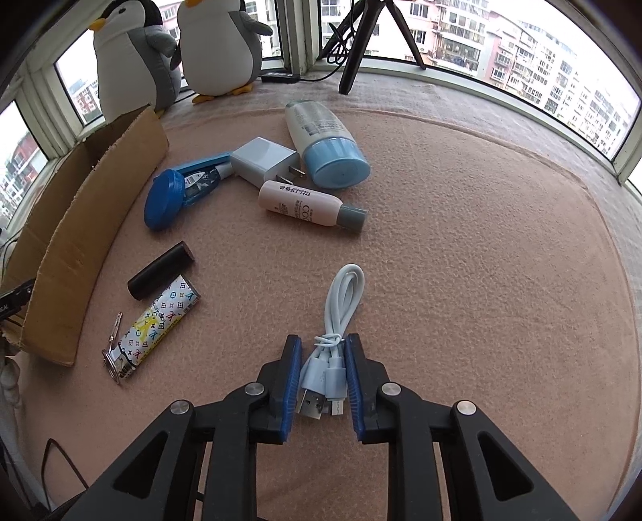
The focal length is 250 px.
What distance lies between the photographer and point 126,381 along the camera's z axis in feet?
0.375

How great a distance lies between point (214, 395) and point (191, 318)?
0.049m

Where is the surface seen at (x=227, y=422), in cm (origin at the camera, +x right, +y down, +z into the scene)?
(-2.8, 4.3, 6.0)

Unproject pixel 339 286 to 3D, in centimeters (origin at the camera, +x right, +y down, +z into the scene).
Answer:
(0.9, 0.4, 12.5)

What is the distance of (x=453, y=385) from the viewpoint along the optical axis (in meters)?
0.111

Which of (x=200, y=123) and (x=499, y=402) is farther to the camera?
(x=200, y=123)

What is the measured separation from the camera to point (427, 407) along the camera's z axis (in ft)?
0.226

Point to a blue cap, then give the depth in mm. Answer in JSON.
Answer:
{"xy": [324, 144], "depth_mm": 156}

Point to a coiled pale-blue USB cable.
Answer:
(346, 292)

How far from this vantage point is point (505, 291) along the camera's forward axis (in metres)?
0.132

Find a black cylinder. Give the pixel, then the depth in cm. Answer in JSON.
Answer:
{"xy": [161, 271], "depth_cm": 13.6}

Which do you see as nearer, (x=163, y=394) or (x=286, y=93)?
(x=163, y=394)

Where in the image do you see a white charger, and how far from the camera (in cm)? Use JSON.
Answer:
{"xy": [261, 160], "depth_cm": 16.0}

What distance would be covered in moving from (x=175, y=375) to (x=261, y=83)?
0.416m

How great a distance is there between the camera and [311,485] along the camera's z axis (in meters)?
0.092

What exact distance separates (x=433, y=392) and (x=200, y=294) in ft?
0.477

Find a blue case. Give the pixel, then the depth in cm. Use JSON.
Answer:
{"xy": [172, 192], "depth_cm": 14.8}

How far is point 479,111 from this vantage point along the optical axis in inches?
10.12

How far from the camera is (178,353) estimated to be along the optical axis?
12.4 cm

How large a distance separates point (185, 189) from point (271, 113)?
15.1 cm

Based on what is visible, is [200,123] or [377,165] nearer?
[377,165]

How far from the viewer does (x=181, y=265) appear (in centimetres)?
14.2

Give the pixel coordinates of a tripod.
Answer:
(356, 43)
